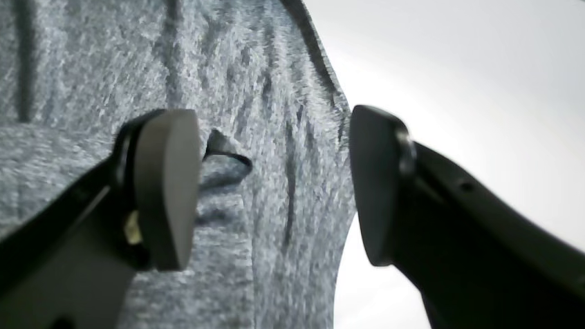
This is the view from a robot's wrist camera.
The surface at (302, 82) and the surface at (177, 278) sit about 13.9 cm from each other.
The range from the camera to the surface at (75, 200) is 7.3 cm.
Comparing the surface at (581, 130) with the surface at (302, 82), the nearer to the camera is the surface at (302, 82).
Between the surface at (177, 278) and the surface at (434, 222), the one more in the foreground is the surface at (434, 222).
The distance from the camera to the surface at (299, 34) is 25.8 cm.
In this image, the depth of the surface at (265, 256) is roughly 19.9 cm.
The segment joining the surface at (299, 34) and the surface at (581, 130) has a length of 28.4 cm.
